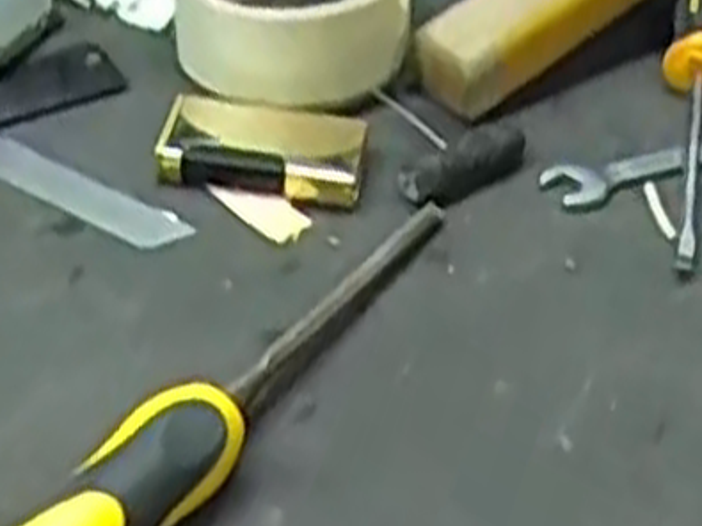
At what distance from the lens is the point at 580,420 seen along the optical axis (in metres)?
0.410

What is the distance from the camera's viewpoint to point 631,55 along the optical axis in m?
0.509

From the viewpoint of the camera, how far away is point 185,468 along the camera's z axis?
0.364 metres

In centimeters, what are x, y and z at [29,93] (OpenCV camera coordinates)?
(-12.1, -6.4, 52.0)

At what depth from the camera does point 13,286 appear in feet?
1.436

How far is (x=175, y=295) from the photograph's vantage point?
44.2 centimetres

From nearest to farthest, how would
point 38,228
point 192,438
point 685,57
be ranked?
point 192,438 < point 38,228 < point 685,57

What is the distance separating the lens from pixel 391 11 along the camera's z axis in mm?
502

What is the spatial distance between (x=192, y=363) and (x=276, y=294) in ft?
0.130

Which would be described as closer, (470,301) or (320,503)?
(320,503)

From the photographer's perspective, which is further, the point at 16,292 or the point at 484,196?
the point at 484,196

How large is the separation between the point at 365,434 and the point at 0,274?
131 mm

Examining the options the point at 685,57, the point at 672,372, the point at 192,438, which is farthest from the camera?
the point at 685,57

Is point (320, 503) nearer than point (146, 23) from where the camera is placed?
Yes

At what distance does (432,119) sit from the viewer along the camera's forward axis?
510 mm

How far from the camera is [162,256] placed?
454 millimetres

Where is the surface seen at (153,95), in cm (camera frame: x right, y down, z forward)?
(-7.3, -6.2, 51.2)

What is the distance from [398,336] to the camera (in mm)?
435

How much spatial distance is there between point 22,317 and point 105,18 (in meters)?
0.168

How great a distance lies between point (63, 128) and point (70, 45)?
0.049m

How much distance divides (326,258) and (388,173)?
44 mm

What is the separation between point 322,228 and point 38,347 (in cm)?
10.5

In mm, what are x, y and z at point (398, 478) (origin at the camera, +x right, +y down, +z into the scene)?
(13, 60, 391)
